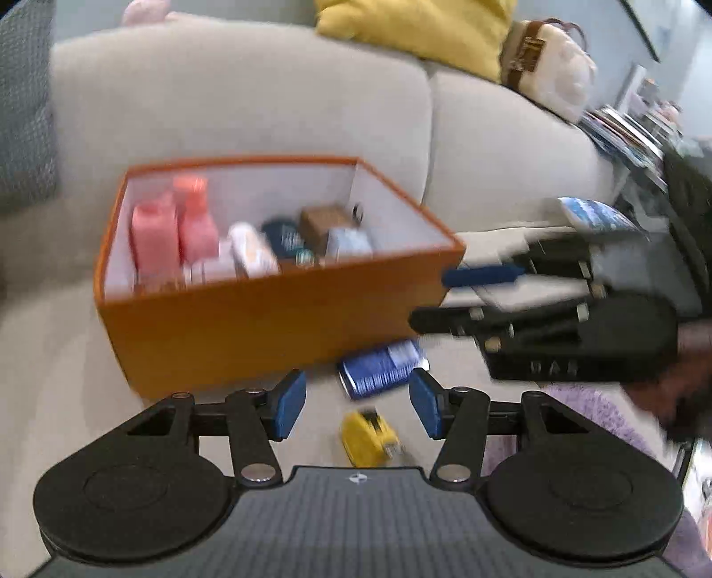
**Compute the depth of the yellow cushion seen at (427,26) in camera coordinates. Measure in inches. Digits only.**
15.1

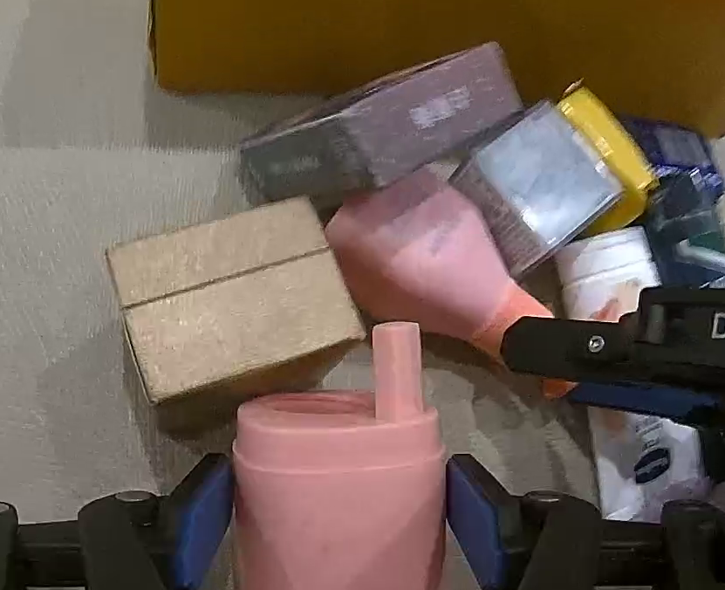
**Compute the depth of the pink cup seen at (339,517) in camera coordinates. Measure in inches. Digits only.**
4.8

